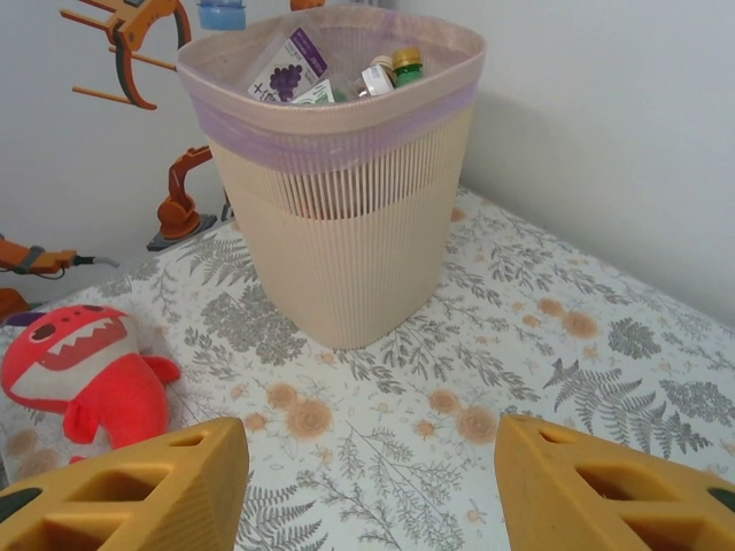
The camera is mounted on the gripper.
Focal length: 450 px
Measure the straight-line distance from the bin at (x=346, y=230) to the spot at pixel (x=704, y=20). Use meters. Roughly is fine.
approx 0.44 m
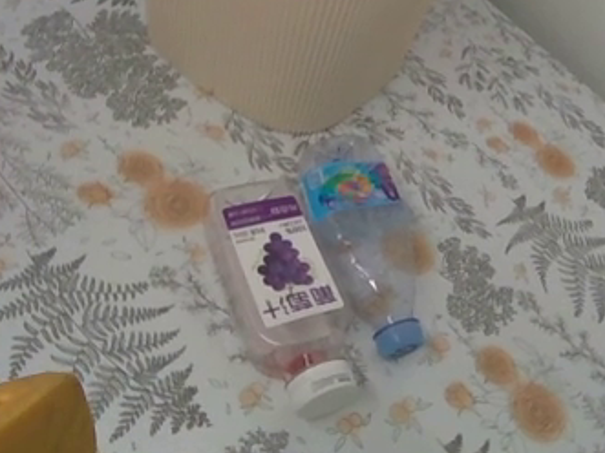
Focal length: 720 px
Measure the straight-line distance from the blue-capped bottle at (x=362, y=252) to the grape-label bottle at (x=278, y=280). Use meters. Roughly is fine.
approx 0.07 m
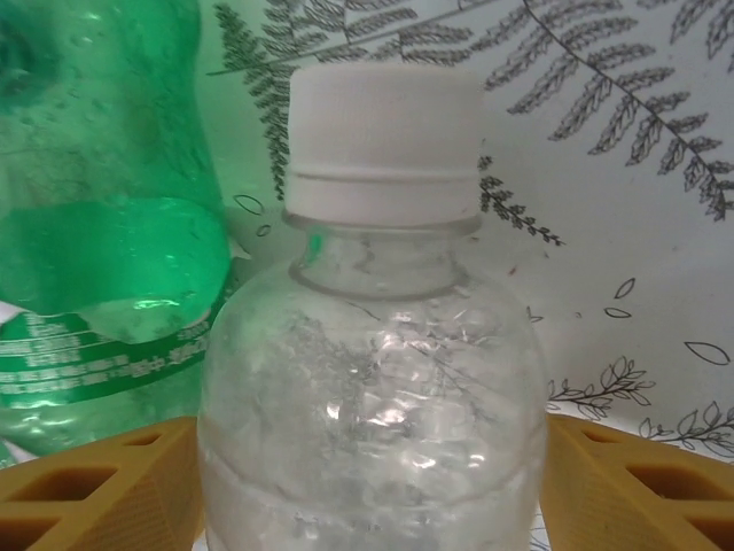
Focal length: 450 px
Measure the straight-line distance from the spot at pixel (x=608, y=261) to the spot at pixel (x=2, y=379). Use meters. Roughly is fine.
approx 0.12 m
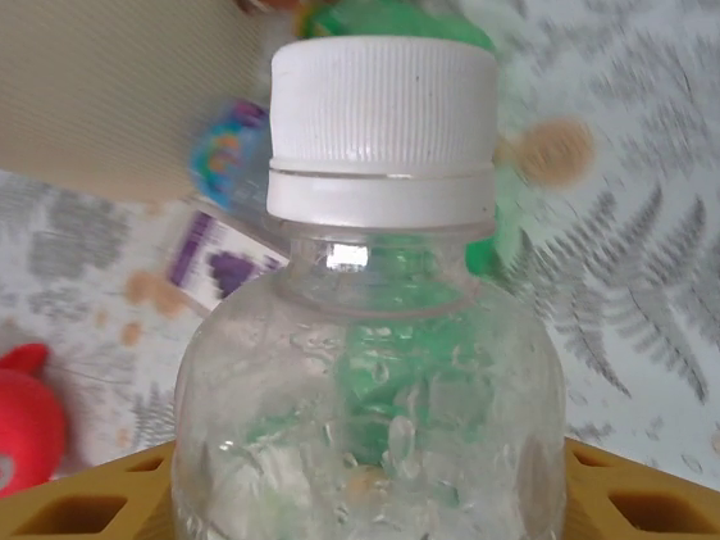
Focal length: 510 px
Measure the straight-line distance from the spot at pixel (x=437, y=103) to the bottle at (x=365, y=449). Use meters. Roughly is fine.
approx 0.04 m
